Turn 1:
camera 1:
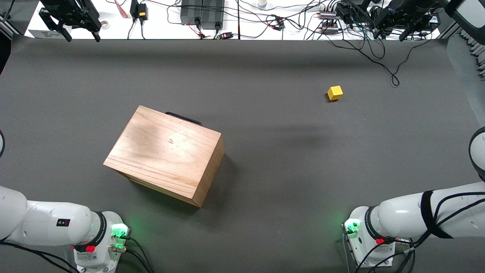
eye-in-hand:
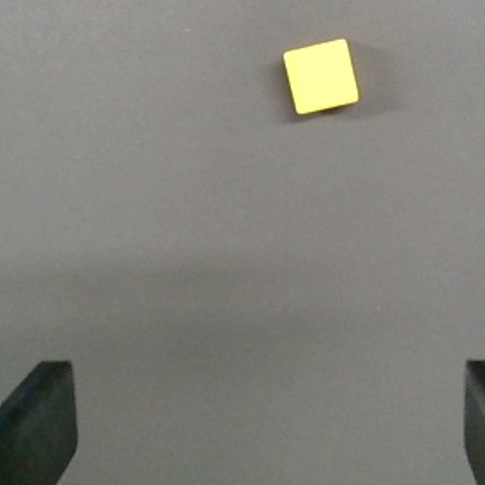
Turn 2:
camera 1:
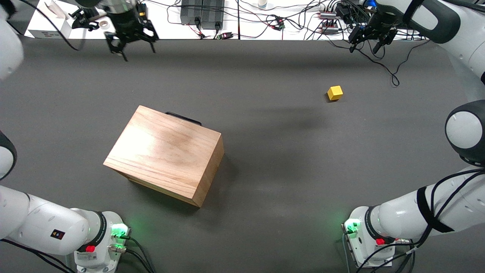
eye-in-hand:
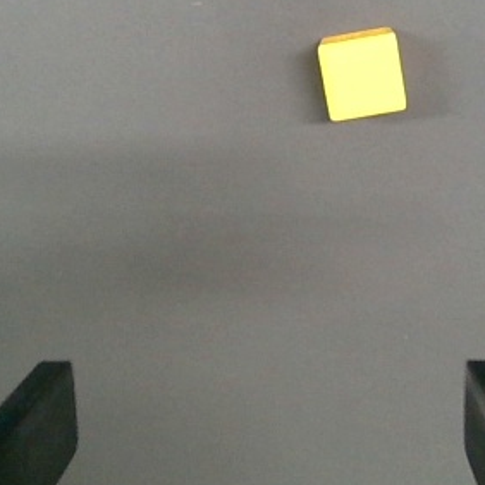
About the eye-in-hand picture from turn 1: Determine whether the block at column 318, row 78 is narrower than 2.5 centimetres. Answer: No.
